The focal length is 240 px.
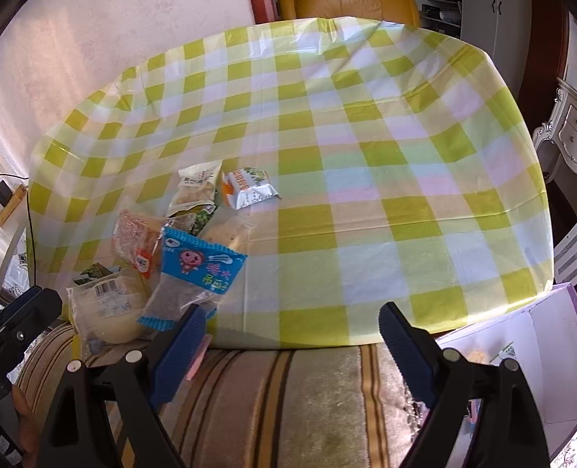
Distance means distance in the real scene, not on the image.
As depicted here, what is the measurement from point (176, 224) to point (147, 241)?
3.3 cm

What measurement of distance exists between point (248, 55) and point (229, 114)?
0.199m

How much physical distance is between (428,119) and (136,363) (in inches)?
16.75

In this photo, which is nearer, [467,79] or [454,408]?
[454,408]

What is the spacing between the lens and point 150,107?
1.542 feet

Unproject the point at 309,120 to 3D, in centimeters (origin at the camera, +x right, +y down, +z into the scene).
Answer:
(3.4, -18.7, 36.4)

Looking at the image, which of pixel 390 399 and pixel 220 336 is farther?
pixel 220 336

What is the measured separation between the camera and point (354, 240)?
0.225 meters

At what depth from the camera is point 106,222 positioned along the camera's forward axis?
0.313m

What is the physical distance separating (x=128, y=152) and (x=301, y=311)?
0.502 metres

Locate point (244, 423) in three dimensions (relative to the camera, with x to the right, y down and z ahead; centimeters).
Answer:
(-2.8, 11.5, 11.1)

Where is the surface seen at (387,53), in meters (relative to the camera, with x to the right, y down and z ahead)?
(0.205, -0.387, 0.370)

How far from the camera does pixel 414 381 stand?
0.066 meters

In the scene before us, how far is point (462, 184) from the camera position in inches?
9.58

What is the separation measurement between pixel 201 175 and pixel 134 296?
0.166 meters

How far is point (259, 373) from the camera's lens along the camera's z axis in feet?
0.491

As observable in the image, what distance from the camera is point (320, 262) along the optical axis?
218 mm

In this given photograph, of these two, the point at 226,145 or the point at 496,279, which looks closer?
the point at 496,279

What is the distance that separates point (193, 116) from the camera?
1.467 ft

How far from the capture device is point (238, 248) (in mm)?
240

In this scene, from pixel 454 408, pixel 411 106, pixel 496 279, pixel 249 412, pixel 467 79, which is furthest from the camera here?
pixel 411 106

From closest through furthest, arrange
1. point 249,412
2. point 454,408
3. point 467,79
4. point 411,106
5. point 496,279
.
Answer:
point 454,408, point 249,412, point 496,279, point 467,79, point 411,106

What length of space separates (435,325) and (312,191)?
0.191m
